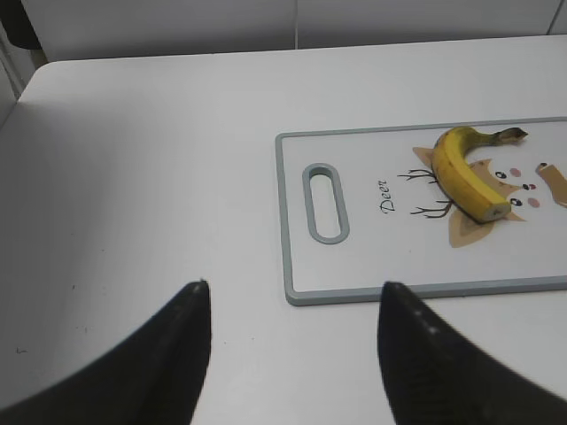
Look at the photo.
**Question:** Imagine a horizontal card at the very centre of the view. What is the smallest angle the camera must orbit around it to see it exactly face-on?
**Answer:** 40°

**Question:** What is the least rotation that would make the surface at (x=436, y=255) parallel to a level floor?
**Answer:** 1°

